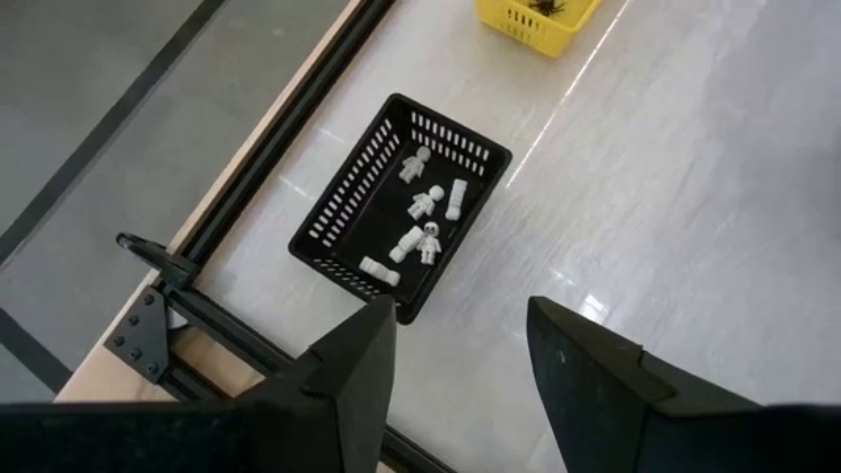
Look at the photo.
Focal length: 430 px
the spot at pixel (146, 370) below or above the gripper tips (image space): below
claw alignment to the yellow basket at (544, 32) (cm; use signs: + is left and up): -9.4, 10.0
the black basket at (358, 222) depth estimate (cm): 37.6
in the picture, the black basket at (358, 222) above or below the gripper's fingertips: above
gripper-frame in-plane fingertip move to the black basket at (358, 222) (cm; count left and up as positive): 6.9, -5.8
